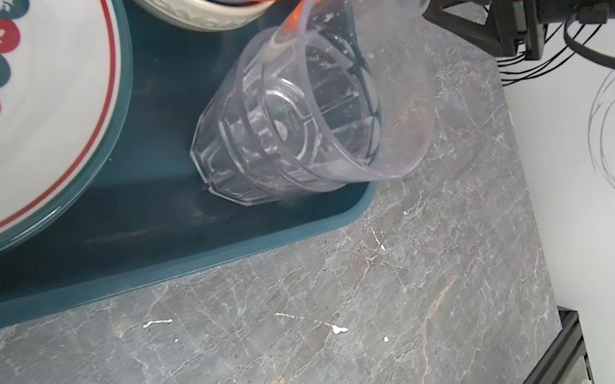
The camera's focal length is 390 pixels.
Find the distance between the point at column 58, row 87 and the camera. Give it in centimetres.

Close to 20.4 centimetres.

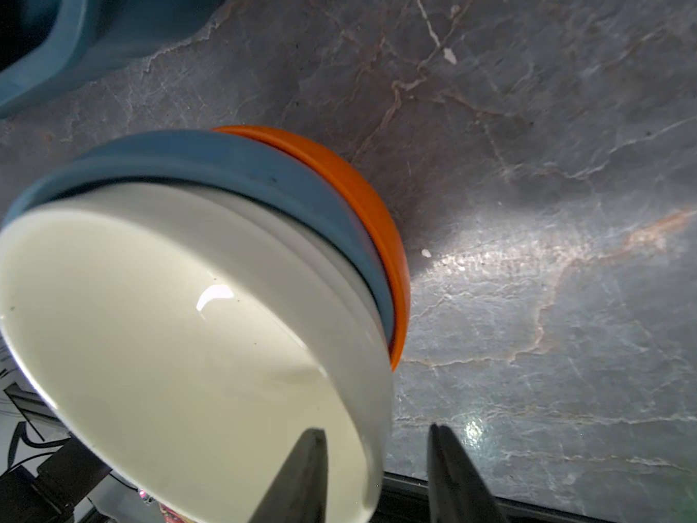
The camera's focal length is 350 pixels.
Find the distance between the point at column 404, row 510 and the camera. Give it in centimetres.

Close to 25.7 centimetres.

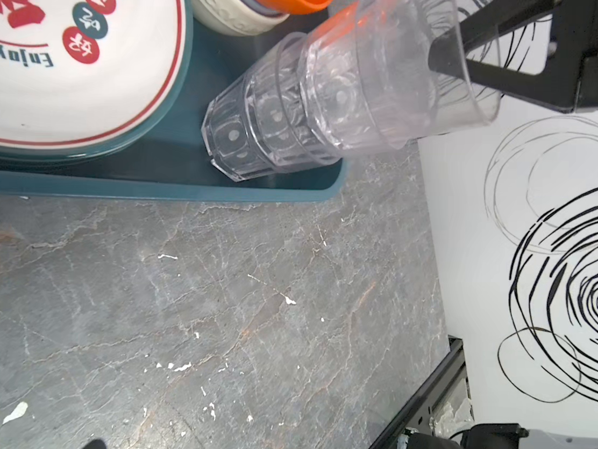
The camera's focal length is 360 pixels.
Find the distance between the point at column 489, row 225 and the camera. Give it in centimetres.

Close to 66.5 centimetres.

